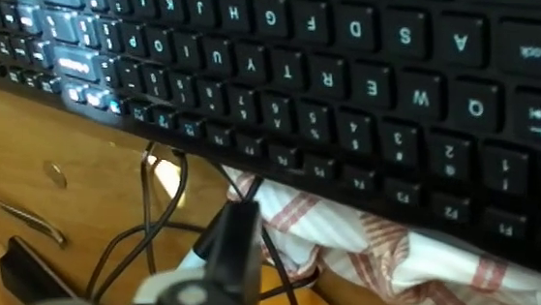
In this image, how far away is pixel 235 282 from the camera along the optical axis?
126 millimetres

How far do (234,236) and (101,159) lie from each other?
14.59 inches

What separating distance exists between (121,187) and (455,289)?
0.896ft

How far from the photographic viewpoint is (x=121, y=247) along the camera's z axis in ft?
1.824

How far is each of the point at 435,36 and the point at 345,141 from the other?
5.7 centimetres

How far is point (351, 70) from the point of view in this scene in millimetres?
231

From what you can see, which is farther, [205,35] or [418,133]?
[205,35]

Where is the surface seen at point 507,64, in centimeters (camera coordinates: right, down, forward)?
(6.3, -2.3, 18.5)

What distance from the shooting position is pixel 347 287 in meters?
0.391

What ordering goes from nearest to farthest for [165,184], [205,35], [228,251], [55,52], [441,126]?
[228,251]
[441,126]
[205,35]
[55,52]
[165,184]

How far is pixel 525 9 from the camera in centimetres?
17.7

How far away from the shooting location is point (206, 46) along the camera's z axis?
27.7cm

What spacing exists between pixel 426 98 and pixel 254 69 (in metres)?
0.076

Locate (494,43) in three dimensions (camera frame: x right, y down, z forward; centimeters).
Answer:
(6.0, -2.9, 18.8)

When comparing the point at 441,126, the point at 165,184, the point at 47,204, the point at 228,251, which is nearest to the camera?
the point at 228,251

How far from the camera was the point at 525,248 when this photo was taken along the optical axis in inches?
8.32

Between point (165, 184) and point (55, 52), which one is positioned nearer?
point (55, 52)

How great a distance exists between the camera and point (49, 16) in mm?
358

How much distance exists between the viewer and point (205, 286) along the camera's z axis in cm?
11.9

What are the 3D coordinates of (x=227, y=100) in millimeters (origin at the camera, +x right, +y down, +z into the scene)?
(-17, -21, 287)

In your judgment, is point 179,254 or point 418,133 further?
point 179,254

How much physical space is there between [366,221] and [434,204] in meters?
0.060

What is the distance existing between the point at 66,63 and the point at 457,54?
0.232 metres
